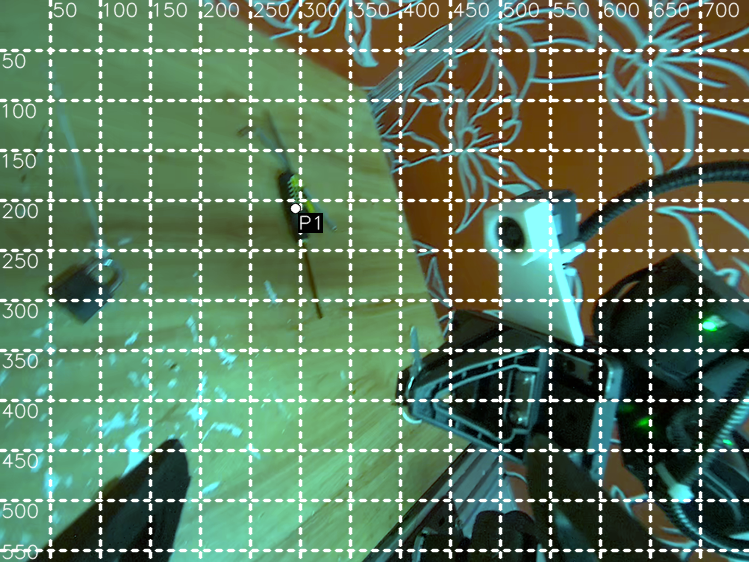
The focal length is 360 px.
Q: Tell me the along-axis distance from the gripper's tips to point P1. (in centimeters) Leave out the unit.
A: 39.4
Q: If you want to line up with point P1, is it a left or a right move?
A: left
